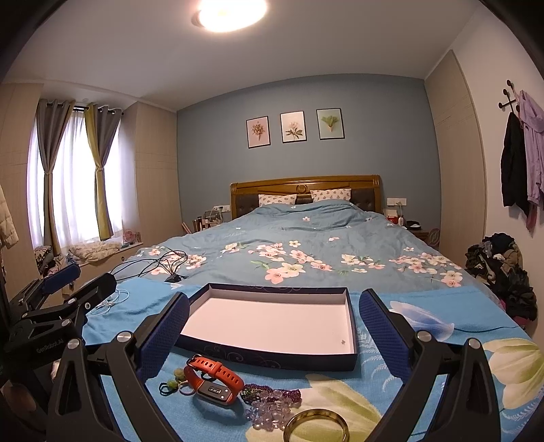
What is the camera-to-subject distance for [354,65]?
5.624 feet

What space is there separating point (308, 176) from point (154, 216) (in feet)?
6.707

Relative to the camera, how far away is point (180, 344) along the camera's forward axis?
10.52 inches

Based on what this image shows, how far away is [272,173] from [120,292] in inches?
89.23

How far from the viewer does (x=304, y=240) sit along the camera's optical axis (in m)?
1.116

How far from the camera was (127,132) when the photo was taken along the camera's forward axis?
2014mm

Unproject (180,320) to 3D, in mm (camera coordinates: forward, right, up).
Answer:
(97, -50, -46)

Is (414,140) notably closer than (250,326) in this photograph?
No

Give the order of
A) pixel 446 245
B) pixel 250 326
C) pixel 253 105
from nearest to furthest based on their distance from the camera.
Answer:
pixel 250 326 < pixel 446 245 < pixel 253 105

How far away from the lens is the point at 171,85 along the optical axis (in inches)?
73.61

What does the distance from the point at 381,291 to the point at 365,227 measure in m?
0.997

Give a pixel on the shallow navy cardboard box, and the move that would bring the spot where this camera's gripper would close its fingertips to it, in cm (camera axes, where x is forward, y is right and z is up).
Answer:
[272, 355], offset (10.0, -0.2, -11.3)

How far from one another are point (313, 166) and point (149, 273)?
206.6cm

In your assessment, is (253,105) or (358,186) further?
(253,105)

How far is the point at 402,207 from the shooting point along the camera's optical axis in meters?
2.114

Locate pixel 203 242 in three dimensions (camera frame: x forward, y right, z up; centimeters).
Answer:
(130.6, -45.0, -4.8)

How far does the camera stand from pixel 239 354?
24.1 cm

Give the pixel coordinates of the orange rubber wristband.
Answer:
(214,379)

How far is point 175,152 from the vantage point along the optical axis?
108.89 inches
